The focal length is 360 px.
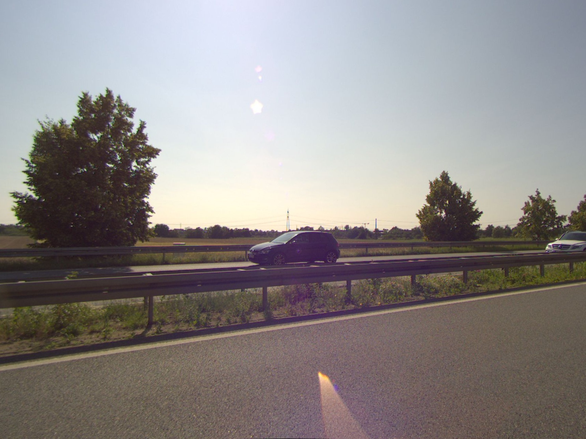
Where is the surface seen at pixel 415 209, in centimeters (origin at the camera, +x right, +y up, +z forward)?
(1192, 89, 3515)

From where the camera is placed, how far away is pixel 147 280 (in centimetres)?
537

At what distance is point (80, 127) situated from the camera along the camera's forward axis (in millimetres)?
16832

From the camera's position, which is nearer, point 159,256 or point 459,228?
point 159,256

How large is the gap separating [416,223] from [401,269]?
87.3ft

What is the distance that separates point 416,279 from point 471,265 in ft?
5.08

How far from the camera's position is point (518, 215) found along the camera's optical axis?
4209 cm

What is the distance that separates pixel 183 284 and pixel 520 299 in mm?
6541

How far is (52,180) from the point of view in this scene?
1457 centimetres

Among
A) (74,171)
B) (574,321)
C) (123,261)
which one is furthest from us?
(74,171)

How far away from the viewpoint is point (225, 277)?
235 inches

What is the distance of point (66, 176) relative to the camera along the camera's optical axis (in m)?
15.2

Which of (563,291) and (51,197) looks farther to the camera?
(51,197)

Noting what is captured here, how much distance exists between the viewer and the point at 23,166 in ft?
51.8

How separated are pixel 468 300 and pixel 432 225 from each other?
27.0m

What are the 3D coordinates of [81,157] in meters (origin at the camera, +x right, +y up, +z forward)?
(-9.55, 2.69, 16.34)

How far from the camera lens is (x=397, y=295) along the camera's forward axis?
25.6 feet

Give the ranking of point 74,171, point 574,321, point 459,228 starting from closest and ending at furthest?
point 574,321 → point 74,171 → point 459,228

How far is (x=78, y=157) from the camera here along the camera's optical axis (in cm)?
1903

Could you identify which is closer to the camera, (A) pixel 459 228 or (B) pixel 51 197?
(B) pixel 51 197

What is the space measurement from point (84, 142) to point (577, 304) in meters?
17.9

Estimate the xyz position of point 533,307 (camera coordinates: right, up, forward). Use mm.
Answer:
(4429, -1562, 6633)

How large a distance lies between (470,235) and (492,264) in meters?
25.2
